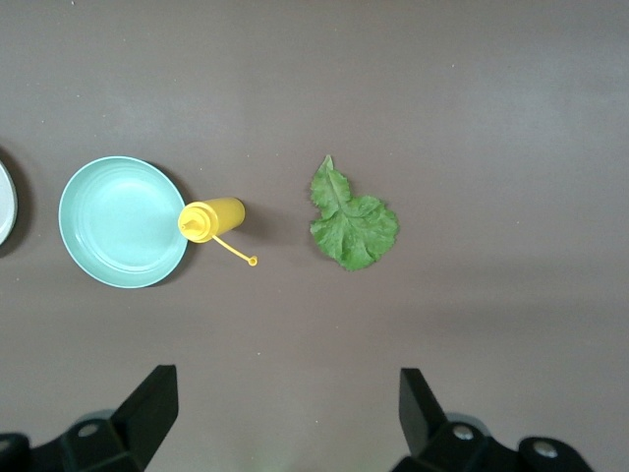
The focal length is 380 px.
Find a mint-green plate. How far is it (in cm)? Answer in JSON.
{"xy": [123, 221], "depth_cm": 58.2}
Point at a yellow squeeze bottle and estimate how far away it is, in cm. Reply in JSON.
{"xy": [211, 218], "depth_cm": 43.2}
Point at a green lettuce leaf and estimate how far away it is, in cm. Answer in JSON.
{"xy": [352, 221], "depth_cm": 56.3}
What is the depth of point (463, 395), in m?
0.608
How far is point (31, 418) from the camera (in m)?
0.653
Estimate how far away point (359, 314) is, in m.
0.594
